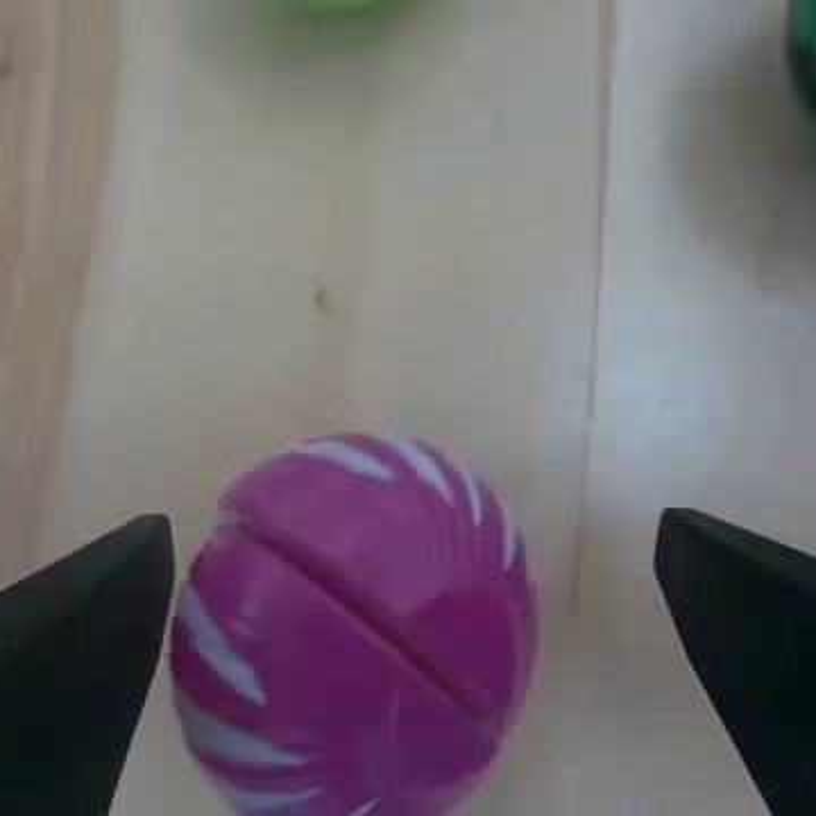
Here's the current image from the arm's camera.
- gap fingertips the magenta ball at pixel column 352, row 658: 3cm.
